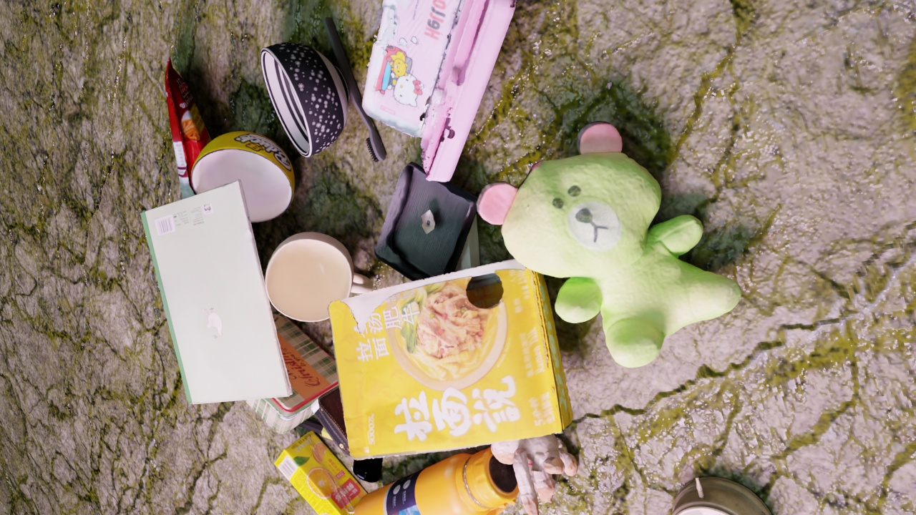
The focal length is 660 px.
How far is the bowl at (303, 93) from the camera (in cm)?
71.3
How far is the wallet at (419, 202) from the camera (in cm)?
68.0
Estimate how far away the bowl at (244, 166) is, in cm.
79.4
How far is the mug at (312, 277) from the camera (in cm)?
76.8
